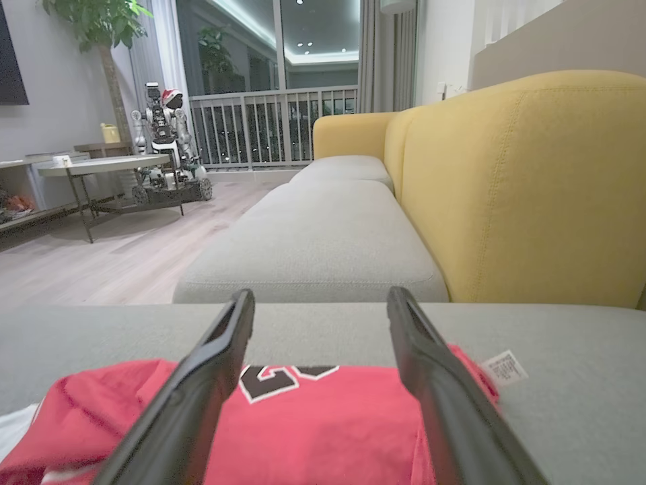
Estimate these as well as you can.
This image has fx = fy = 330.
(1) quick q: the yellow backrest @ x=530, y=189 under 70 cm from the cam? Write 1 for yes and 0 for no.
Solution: 1
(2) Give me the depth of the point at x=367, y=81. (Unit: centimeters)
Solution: 356.0 cm
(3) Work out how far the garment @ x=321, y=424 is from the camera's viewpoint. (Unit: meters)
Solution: 0.213 m
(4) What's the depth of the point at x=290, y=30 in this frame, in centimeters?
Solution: 374.7 cm
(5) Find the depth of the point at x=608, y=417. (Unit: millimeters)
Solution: 259 mm
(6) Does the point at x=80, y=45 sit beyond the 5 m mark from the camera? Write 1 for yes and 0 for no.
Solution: 0
